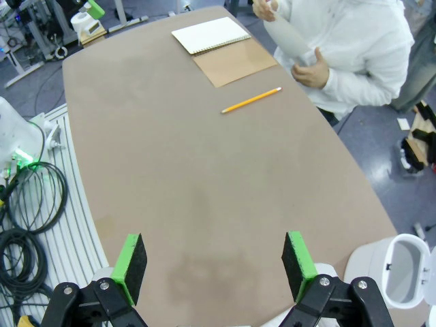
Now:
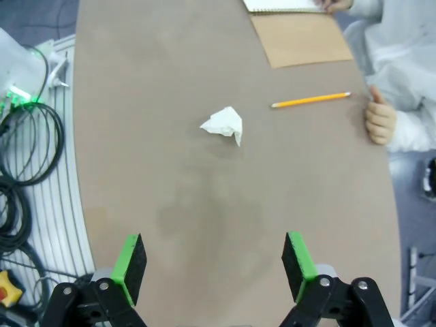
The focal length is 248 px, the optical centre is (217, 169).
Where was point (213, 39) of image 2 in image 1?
[169, 80]
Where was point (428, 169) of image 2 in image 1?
[402, 150]
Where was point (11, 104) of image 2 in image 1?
[17, 166]
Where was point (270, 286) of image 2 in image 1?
[265, 247]
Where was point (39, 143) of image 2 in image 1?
[45, 196]
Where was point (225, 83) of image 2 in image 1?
[184, 106]
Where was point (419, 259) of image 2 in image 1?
[427, 233]
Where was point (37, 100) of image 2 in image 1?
[39, 160]
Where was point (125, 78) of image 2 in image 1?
[111, 120]
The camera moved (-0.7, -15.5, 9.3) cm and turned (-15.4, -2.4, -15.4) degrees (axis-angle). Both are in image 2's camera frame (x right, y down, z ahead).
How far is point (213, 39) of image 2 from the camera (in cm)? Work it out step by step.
Same point in image 1: (169, 80)
Lens distortion: too large to triangulate
Depth: about 43.2 cm
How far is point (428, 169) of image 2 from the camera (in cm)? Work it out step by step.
Same point in image 1: (402, 150)
Lens distortion: too large to triangulate
Depth: about 133.3 cm
